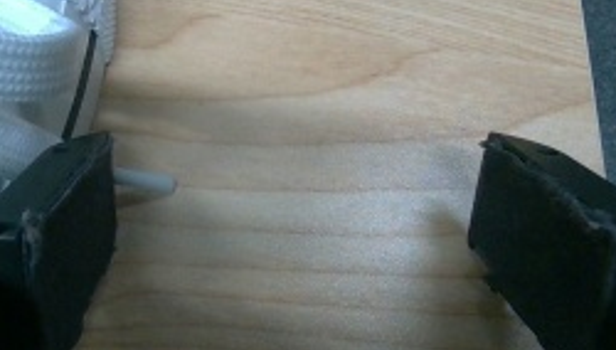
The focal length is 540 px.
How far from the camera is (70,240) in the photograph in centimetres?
6.9

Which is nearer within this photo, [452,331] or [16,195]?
[16,195]

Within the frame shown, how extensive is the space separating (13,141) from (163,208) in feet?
0.13

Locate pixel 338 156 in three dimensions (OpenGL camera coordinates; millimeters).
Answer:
(6, 4, -117)

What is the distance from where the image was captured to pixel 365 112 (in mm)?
122

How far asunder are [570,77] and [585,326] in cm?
7.7

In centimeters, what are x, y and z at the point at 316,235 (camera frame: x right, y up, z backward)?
(0.1, -1.2, -10.9)

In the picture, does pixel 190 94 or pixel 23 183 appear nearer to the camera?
pixel 23 183

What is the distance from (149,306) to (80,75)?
0.05m

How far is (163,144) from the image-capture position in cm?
11.4

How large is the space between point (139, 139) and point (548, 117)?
9.1cm

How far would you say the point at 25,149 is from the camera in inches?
2.89

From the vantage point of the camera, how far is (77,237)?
7.1 cm

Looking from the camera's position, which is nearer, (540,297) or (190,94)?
(540,297)

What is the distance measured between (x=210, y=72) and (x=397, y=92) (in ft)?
0.14

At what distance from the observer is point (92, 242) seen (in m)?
0.08

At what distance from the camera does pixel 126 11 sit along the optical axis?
12.8cm

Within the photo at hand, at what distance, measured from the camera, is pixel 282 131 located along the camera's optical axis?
0.386 ft

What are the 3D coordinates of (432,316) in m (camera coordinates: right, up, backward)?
(0.023, -0.026, -0.105)

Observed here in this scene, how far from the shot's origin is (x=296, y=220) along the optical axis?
110 millimetres

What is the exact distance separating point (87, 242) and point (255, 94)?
57mm
